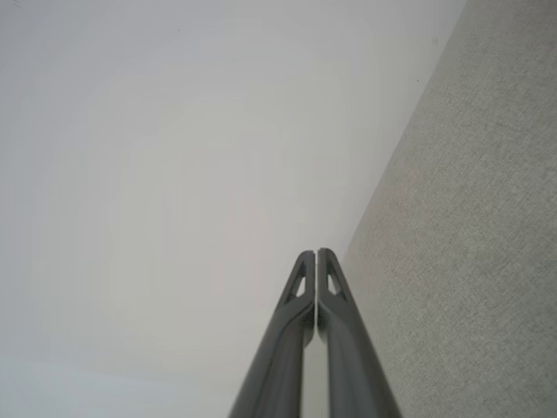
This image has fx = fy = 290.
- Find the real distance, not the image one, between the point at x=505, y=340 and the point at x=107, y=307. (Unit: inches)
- 30 inches.
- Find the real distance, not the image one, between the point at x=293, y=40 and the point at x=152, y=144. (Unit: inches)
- 13 inches.
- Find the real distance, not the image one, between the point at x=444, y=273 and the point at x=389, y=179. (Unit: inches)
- 7 inches.
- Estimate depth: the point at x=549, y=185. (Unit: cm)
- 14 centimeters.
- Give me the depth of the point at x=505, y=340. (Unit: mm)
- 145 millimeters.
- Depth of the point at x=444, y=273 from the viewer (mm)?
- 203 millimeters.
